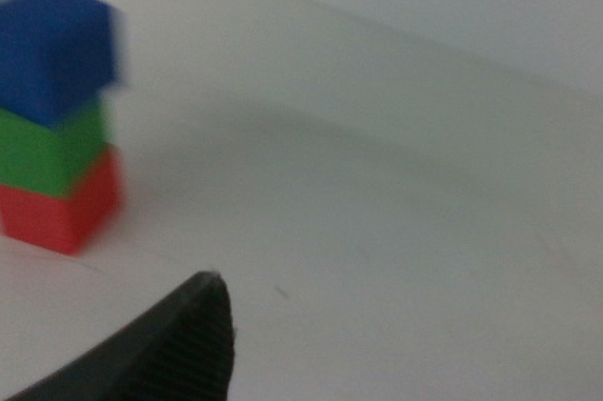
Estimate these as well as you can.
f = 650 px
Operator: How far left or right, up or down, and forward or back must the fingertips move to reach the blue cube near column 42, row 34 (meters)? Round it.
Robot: Travel 0.17 metres left, 0.01 metres up and 0.20 metres forward.
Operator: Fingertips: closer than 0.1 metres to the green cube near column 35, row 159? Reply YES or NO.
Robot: NO
